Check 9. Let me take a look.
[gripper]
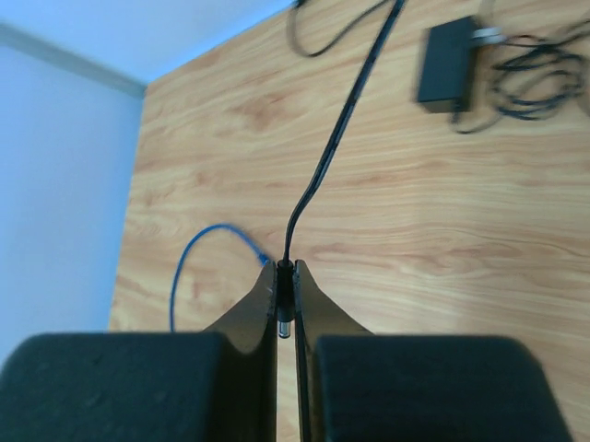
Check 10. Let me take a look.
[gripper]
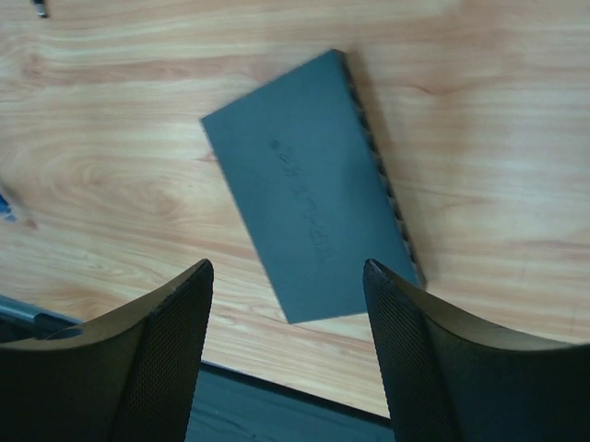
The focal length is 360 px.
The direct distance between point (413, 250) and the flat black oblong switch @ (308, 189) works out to 80 mm.
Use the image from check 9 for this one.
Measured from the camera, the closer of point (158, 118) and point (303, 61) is point (303, 61).
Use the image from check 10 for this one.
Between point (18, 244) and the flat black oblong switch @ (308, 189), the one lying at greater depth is point (18, 244).
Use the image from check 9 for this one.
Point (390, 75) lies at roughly 373 mm from the camera.
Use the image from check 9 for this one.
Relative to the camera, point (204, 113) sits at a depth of 626 mm.
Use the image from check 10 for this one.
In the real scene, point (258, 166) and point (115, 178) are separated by 163 mm, point to point.
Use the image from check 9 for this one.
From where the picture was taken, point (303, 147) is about 446 mm away.
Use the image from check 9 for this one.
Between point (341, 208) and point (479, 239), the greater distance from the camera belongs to point (341, 208).
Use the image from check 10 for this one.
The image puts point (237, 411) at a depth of 350 mm.
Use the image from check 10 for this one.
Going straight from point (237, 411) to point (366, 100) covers 310 mm.
